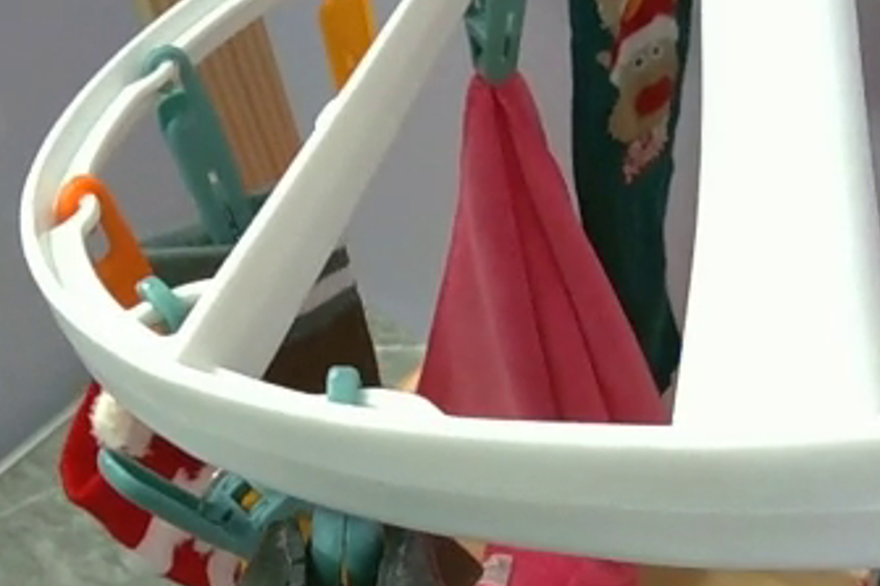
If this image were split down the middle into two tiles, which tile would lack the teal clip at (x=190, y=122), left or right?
right
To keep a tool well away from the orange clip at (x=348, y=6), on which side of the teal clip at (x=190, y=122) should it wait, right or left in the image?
left
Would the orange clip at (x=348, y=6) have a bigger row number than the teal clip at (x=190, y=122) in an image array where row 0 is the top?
no
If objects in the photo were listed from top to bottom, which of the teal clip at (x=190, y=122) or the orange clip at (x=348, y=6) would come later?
the teal clip
